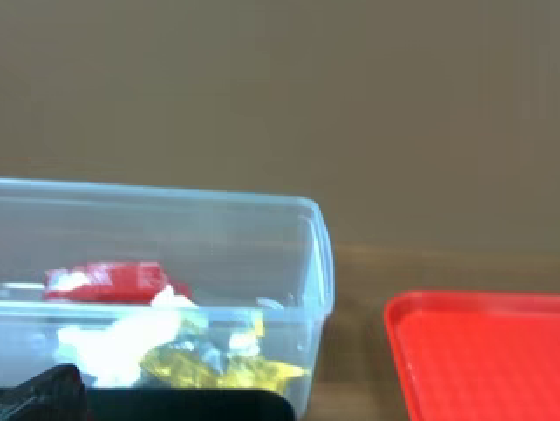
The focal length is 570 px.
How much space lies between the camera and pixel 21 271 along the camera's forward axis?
53.1 centimetres

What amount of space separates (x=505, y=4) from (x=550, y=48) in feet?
0.230

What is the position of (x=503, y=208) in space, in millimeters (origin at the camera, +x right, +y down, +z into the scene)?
(261, -2, 633)

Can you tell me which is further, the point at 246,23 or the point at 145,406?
the point at 246,23

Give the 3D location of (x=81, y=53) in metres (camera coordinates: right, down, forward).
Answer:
(-0.187, -0.151, 0.571)

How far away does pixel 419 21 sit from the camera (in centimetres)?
55.0

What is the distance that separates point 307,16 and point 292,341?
13.12 inches

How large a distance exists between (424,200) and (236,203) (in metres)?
0.236

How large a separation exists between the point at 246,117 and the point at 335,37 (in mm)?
122

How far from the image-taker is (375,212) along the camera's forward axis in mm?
637

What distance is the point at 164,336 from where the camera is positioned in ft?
1.152

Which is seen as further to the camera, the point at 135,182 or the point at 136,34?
the point at 135,182

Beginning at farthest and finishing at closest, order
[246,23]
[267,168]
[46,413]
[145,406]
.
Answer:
[267,168]
[246,23]
[145,406]
[46,413]

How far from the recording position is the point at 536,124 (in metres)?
0.591

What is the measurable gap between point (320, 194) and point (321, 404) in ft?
0.872

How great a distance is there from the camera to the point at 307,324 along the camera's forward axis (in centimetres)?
35.1

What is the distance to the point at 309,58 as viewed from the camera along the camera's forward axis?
0.568 m

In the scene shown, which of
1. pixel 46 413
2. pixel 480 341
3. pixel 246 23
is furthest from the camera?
pixel 246 23

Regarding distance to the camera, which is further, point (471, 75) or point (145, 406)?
point (471, 75)

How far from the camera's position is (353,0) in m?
0.544

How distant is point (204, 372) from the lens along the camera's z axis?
14.45 inches

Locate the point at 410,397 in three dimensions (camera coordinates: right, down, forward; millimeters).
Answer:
(96, 137, 410)

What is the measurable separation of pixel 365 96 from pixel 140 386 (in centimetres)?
35.6
